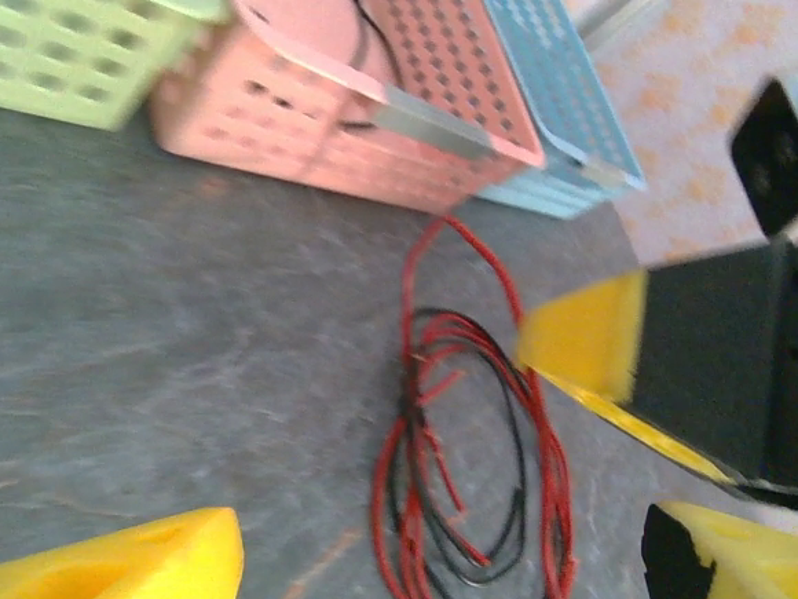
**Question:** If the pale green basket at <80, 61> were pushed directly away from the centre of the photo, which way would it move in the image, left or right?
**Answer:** Left.

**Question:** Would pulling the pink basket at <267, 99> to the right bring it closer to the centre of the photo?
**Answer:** Yes.

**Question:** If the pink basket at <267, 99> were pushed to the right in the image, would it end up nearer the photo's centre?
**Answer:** Yes.

